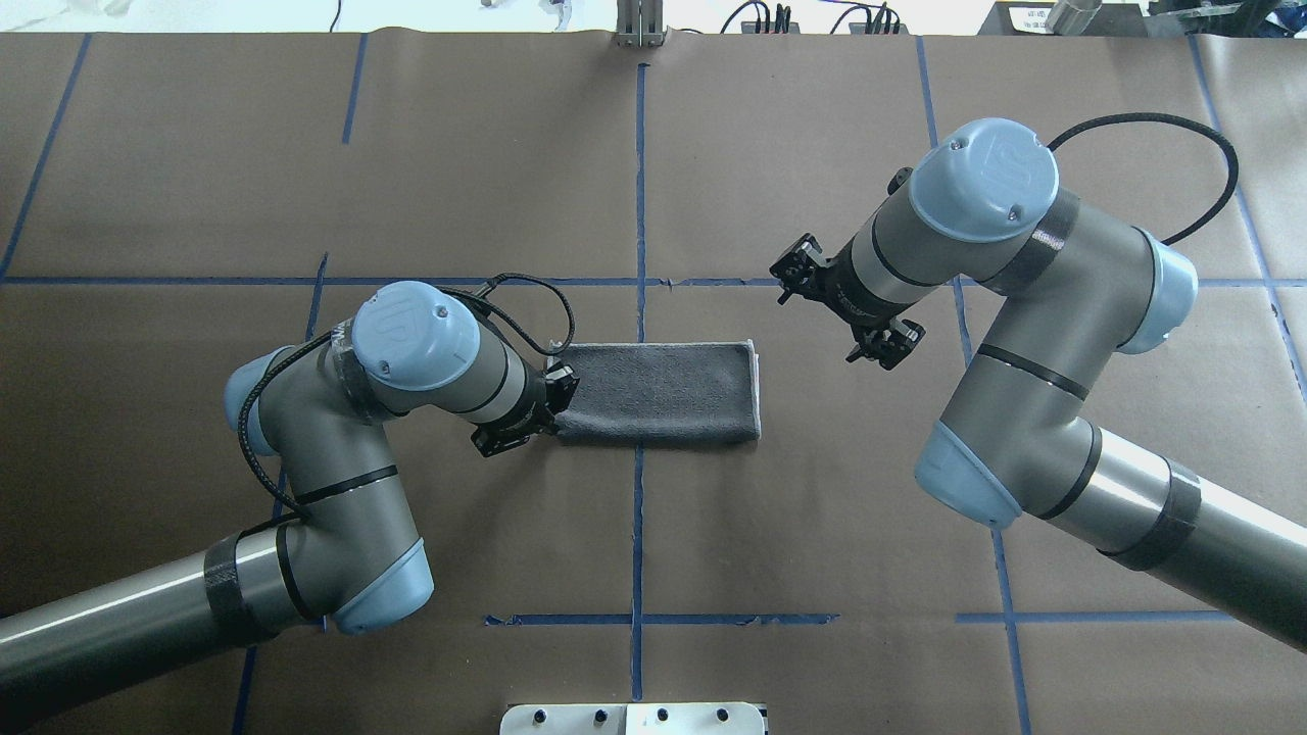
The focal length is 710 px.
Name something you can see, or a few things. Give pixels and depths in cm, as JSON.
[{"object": "aluminium frame post", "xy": [638, 22], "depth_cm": 99.2}]
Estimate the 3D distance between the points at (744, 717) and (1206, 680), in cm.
48.6
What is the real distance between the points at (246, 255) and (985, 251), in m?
0.85
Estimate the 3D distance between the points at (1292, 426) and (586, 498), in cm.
82.7
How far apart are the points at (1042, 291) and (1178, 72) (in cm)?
83.5
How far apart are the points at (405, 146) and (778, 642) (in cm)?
78.1
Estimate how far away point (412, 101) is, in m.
0.99
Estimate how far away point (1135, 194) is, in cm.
94.6
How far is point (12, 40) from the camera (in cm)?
102.7
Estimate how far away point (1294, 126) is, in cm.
99.1
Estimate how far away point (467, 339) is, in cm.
51.3
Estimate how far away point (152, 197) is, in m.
0.93
